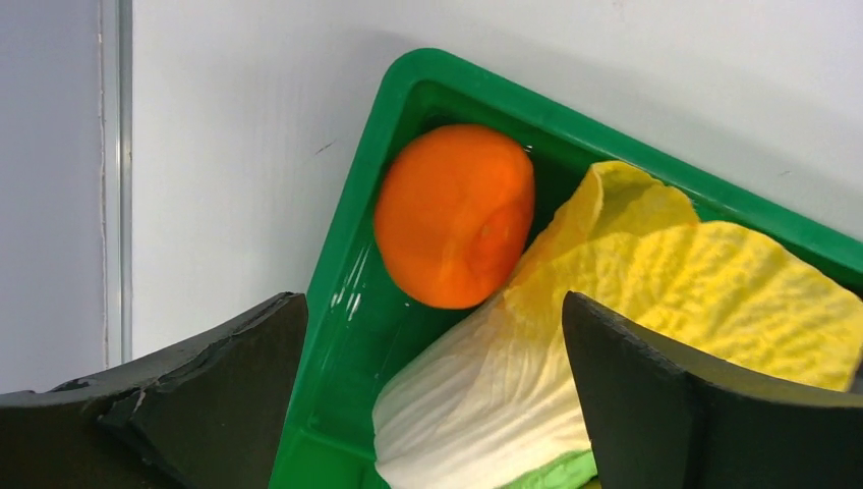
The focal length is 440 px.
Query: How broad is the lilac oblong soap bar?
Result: not in this picture
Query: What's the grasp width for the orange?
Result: 0.069 meters
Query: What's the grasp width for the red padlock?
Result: red padlock not found
